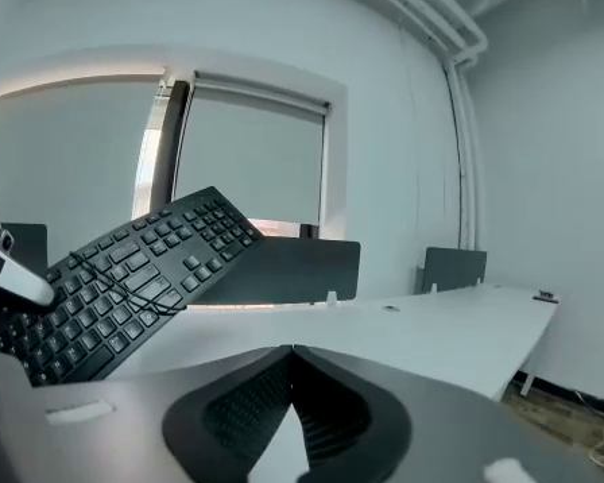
Question: At what distance from the camera does the spot at (403, 281) appear in centimeters? Number only.
Answer: 101.0

Question: Give me the range from the camera to the keyboard at (127, 278). In centimeters, please. Number only.
Answer: 18.2

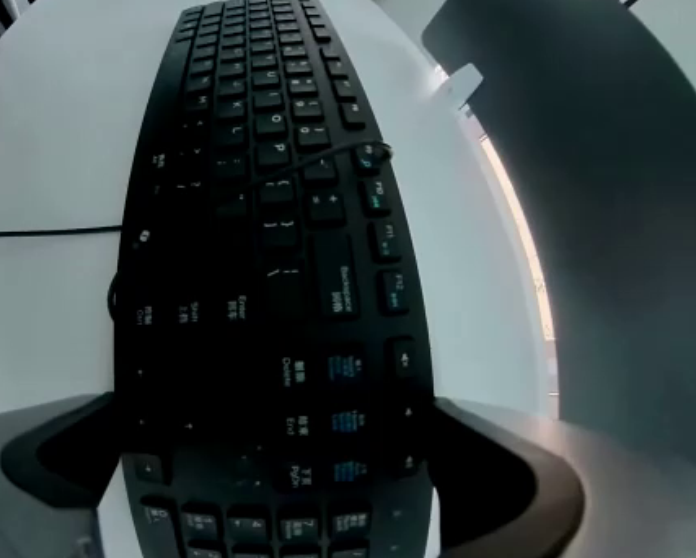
Question: At what distance from the camera does the keyboard at (263, 227) appear in centimeters? Number only.
Answer: 10.0

Question: Give me the range from the camera to the spot at (365, 348). In centimeters, please. Number only.
Answer: 10.2

